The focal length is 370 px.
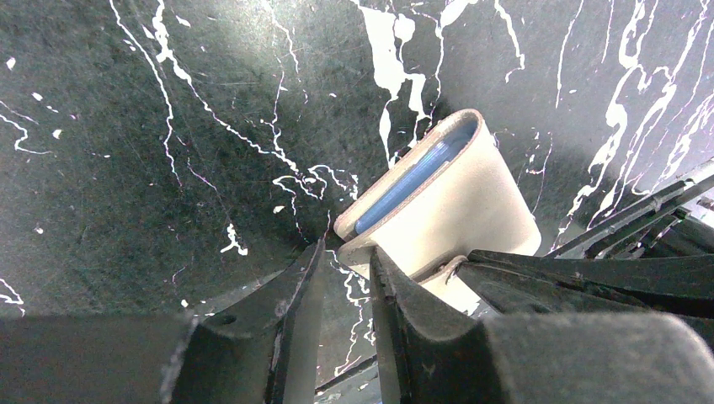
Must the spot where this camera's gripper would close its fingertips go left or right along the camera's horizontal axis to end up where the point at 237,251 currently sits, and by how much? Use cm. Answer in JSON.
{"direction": "left", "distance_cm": 3.9}

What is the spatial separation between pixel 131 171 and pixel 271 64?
0.05 meters

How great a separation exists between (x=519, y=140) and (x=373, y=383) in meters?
0.19

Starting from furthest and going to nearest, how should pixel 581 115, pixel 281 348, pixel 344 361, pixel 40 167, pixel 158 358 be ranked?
pixel 344 361 > pixel 581 115 > pixel 40 167 > pixel 281 348 > pixel 158 358

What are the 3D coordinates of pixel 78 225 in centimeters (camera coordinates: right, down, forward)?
(-7.7, 0.6, 10.2)

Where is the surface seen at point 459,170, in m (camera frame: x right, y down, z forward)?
(0.040, -0.013, 0.135)

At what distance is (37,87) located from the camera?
82mm

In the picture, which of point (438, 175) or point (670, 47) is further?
point (670, 47)

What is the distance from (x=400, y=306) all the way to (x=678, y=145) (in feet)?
1.02

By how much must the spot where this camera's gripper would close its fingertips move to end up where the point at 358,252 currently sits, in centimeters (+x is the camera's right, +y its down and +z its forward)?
(0.5, 0.1, -0.6)

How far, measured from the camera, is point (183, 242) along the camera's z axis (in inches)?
4.78

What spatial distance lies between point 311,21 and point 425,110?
0.184 feet

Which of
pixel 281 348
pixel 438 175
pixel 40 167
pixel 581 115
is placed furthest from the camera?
pixel 581 115

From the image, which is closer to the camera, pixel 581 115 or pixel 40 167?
pixel 40 167

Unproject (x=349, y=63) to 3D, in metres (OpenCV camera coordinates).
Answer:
(0.000, -0.045, 0.114)

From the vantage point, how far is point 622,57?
178mm

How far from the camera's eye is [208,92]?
0.10 m

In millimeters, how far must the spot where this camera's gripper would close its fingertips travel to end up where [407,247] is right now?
26

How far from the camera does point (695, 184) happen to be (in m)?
0.34

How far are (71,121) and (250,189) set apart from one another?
5.1 cm

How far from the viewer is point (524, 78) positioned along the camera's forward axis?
0.505 ft

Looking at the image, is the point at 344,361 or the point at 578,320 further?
the point at 344,361

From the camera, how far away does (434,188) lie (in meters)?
0.14

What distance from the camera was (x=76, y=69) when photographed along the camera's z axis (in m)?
0.08

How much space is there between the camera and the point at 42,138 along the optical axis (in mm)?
87

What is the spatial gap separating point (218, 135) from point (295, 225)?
1.85 inches

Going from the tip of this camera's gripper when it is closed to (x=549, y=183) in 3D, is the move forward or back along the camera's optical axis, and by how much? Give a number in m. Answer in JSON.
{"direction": "forward", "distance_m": 0.064}
